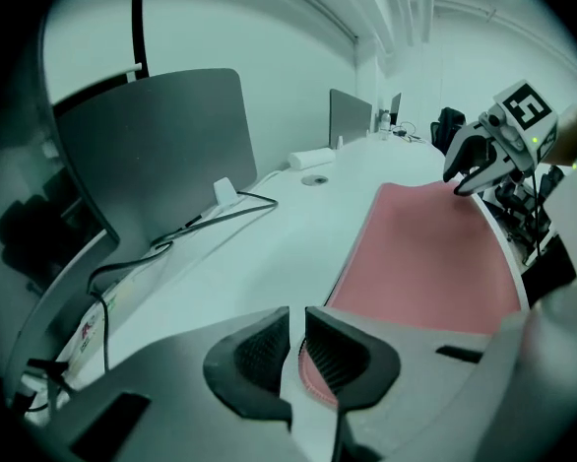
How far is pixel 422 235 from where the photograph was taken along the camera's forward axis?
0.604 feet

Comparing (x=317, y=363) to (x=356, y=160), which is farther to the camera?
(x=356, y=160)

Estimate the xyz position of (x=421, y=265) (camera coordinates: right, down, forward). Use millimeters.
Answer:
(179, 46, 154)

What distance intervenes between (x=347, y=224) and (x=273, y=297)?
0.159 metres

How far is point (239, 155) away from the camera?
0.917 ft

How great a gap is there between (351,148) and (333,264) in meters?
0.663

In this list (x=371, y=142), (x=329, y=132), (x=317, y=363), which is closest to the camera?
(x=317, y=363)

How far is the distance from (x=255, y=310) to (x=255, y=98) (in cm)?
46.0

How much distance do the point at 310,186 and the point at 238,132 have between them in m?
0.190

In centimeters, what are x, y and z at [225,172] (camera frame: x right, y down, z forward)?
(-12.3, -11.4, 27.2)

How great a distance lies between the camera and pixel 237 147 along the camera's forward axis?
0.268 meters

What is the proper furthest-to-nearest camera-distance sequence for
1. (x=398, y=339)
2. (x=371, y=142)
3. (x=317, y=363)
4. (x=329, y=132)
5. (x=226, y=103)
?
1. (x=371, y=142)
2. (x=329, y=132)
3. (x=226, y=103)
4. (x=317, y=363)
5. (x=398, y=339)

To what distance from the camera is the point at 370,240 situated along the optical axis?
19.0cm

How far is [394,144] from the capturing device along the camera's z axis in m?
0.753

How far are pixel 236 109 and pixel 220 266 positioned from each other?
277 millimetres

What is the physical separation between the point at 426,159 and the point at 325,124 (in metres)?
0.533

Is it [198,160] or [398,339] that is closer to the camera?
[398,339]

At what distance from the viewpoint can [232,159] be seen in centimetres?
27.1

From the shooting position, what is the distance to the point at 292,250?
199 millimetres

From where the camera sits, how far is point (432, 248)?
165 millimetres

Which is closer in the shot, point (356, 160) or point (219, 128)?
point (219, 128)

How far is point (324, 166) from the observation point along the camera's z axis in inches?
16.90

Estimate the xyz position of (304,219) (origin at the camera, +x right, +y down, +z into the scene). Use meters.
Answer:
(0.027, -0.020, 0.247)
